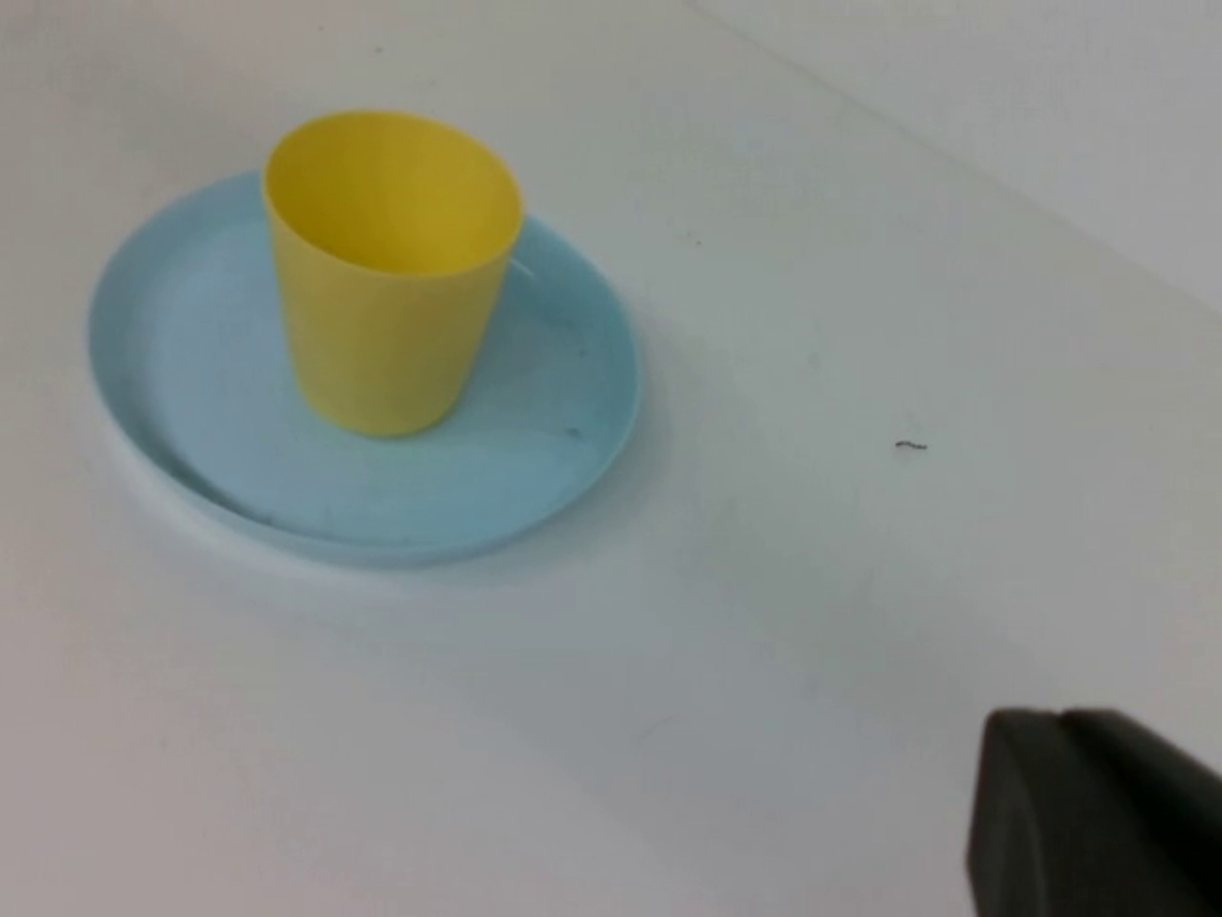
Operator: Should the operator aim the camera further right or left to push the cup out of the frame sooner?
Robot: right
Operator: If this photo were flipped top-to-bottom, on which side would the cup appear, left or right?
Robot: left
